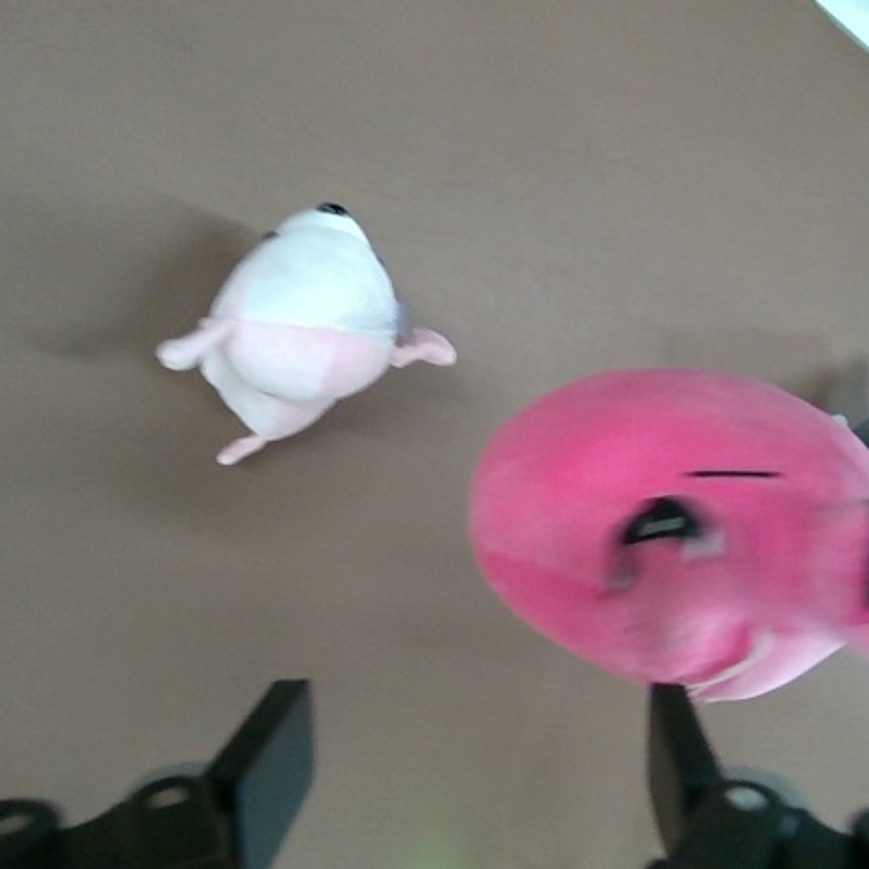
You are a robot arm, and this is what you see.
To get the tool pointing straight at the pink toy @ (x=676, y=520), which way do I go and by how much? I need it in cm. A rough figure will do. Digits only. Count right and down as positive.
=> [+8, -1]
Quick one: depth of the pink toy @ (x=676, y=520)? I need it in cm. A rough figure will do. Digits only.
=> 38
